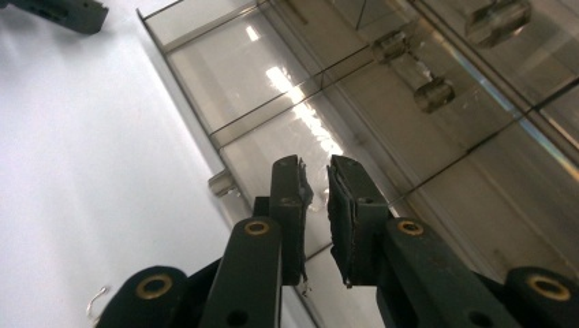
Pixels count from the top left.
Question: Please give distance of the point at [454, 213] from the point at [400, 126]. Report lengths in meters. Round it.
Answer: 0.05

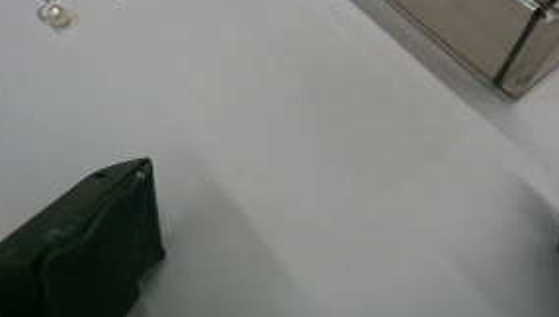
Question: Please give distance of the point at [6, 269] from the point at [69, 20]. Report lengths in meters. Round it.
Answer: 0.10

